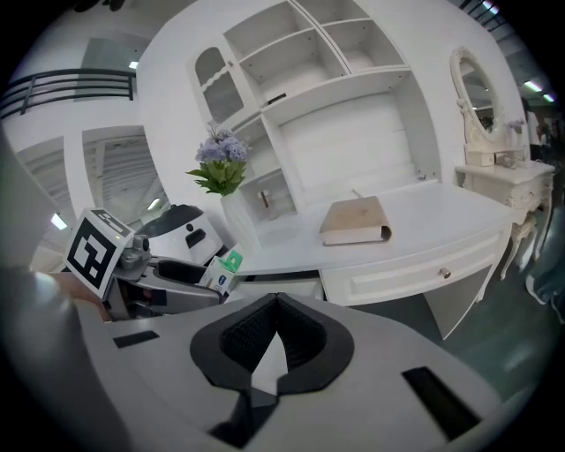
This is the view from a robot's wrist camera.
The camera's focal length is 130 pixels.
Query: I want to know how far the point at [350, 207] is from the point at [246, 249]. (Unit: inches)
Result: 14.0
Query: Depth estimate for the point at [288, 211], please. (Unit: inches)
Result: 30.1
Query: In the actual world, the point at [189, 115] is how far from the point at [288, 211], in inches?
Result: 43.9
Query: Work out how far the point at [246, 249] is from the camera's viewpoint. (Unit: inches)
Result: 16.8
